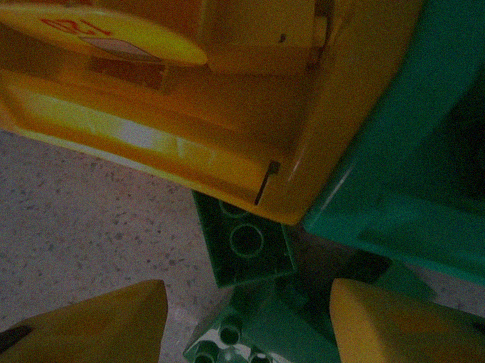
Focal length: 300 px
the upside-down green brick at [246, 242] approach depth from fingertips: 2.7 centimetres
